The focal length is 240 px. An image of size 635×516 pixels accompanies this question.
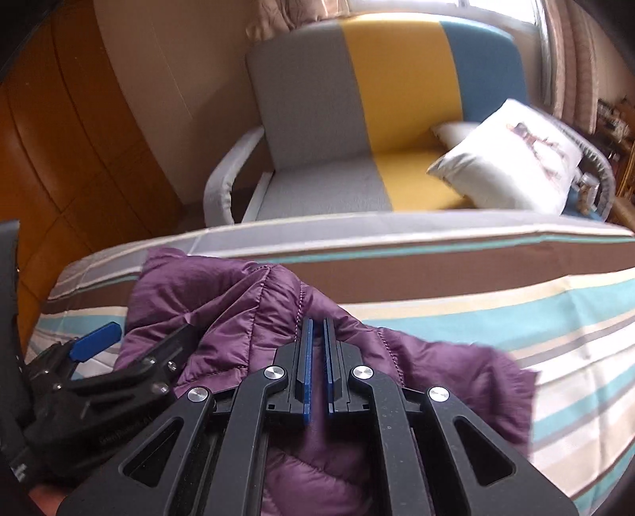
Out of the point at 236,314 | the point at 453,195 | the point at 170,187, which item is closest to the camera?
the point at 236,314

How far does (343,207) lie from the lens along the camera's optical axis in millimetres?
641

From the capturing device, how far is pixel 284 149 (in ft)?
2.81

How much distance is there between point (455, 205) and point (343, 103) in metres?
0.53

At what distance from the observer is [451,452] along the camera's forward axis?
0.04 m

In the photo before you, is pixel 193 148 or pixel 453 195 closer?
pixel 453 195

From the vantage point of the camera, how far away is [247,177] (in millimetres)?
1375

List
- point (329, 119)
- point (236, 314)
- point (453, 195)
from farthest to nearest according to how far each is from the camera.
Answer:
point (329, 119), point (453, 195), point (236, 314)

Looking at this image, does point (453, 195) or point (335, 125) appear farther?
point (335, 125)

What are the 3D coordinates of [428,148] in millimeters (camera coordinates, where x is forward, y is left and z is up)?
(756, -402, 437)

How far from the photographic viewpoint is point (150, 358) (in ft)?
0.28

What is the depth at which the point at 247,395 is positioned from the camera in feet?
0.21

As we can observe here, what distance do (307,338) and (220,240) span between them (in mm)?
256

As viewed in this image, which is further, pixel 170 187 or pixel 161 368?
pixel 170 187

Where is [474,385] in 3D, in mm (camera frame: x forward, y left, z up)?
(93, -78, -59)

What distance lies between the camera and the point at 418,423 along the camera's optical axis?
0.06 metres

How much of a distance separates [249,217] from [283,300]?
25.98 inches

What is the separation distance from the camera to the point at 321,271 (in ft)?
0.81

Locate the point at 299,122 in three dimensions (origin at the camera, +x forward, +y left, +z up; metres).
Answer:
(0.782, 0.075, 0.534)

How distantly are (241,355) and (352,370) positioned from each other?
57 millimetres

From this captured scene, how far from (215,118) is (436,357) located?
146.1 cm

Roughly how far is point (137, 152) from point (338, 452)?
70.69 inches

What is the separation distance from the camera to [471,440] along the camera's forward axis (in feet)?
0.15
